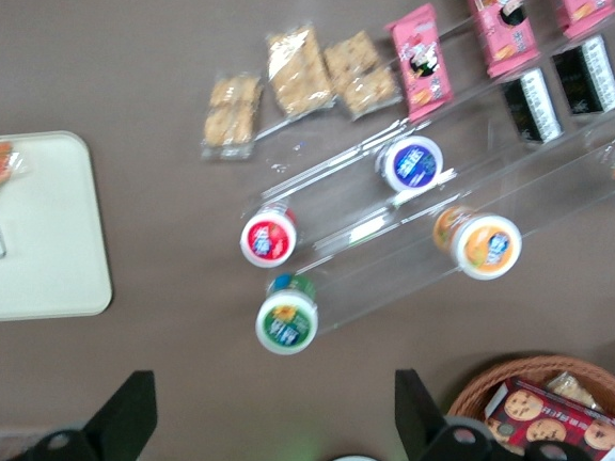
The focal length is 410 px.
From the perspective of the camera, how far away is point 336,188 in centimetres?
58.2

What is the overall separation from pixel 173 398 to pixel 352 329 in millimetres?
307

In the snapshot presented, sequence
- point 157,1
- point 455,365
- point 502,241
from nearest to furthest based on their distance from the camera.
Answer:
point 502,241
point 157,1
point 455,365

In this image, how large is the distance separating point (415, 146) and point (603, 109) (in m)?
0.21

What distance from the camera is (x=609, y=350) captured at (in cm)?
62.6

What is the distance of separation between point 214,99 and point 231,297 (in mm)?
283

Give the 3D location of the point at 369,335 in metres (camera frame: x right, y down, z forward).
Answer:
(0.095, 0.160, 0.627)

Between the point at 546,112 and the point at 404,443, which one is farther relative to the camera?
the point at 546,112

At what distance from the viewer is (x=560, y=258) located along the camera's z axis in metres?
0.60

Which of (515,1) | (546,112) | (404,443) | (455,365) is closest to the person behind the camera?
(404,443)

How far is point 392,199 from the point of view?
58.3 cm

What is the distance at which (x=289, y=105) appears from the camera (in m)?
0.52

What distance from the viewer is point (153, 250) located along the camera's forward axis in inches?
23.84

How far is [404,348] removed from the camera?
0.63 m

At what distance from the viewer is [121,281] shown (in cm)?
61.5

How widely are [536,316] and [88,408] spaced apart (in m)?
0.72

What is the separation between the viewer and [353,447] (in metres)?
0.66

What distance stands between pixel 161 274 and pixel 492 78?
0.54m

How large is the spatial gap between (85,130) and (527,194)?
2.070 feet

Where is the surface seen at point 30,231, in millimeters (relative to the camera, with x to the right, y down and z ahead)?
(-409, 1, 600)

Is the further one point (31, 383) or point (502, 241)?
point (31, 383)

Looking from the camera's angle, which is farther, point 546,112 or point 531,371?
point 531,371

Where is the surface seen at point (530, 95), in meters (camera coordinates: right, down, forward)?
(0.229, -0.139, 0.422)
